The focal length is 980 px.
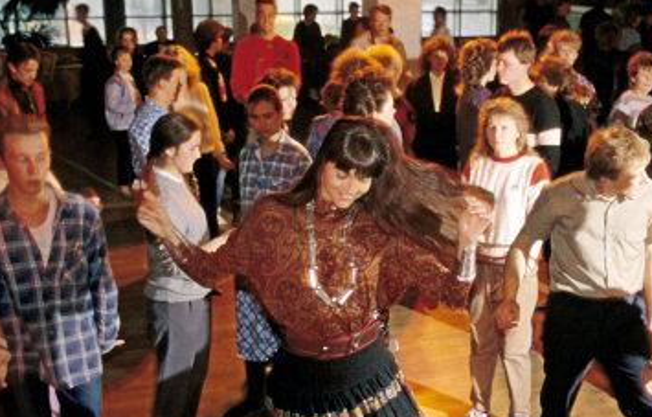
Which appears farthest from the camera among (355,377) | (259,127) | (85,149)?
(85,149)

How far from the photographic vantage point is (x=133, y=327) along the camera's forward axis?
6.23 metres

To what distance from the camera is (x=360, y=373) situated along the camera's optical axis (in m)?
2.86

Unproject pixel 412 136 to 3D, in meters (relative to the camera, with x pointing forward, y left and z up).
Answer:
(7.32, -0.64, 0.53)

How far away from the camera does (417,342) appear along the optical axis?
19.4 feet

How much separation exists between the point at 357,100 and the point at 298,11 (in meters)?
20.4

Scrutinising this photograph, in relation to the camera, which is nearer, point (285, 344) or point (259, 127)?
point (285, 344)

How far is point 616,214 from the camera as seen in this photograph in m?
3.51

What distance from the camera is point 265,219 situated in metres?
2.98

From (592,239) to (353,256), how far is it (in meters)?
1.07

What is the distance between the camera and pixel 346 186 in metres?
2.87

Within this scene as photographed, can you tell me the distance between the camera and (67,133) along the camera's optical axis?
1463cm

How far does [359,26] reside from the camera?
883 centimetres

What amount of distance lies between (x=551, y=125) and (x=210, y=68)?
12.4ft

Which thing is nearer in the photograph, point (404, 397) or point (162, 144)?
point (404, 397)

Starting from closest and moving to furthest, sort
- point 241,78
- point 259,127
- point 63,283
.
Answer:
point 63,283
point 259,127
point 241,78

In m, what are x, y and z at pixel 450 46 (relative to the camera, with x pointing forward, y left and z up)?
(7.19, -0.91, 1.16)

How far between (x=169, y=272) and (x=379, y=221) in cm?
143

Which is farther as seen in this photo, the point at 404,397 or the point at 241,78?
the point at 241,78

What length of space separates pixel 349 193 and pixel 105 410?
270 cm

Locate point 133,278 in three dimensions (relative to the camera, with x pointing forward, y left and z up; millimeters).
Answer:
(7195, 1367, -507)

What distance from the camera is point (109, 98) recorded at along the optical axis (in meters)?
8.04

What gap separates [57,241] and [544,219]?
68.4 inches
